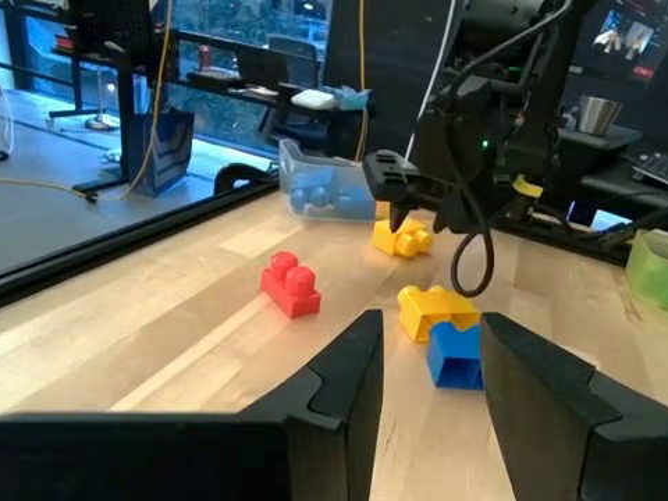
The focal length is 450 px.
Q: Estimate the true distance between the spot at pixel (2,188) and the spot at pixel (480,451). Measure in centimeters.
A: about 301.8 cm
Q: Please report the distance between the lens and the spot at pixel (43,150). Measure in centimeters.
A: about 326.7 cm
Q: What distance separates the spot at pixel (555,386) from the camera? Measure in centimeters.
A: about 6.5 cm
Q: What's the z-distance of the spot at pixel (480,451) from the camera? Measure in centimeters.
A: about 30.3 cm
